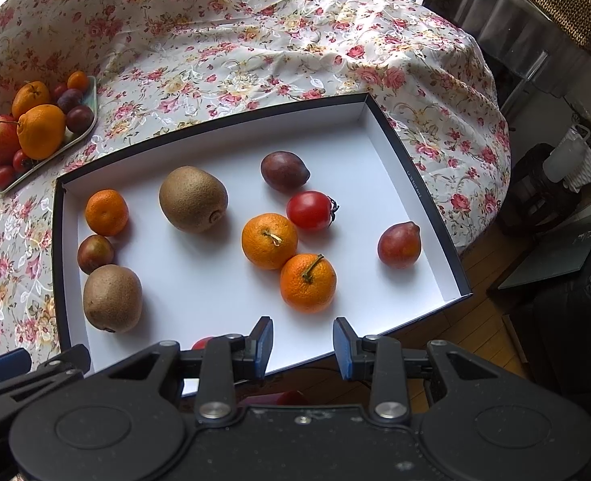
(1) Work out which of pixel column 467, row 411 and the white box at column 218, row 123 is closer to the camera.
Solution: pixel column 467, row 411
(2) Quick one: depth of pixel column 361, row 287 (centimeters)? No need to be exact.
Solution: 24
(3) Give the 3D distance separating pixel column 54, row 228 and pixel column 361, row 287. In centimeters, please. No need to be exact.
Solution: 27
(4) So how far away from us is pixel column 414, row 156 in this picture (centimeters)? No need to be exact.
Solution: 29
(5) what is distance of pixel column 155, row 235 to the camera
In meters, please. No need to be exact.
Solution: 0.24
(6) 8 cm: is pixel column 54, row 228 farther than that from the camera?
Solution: yes
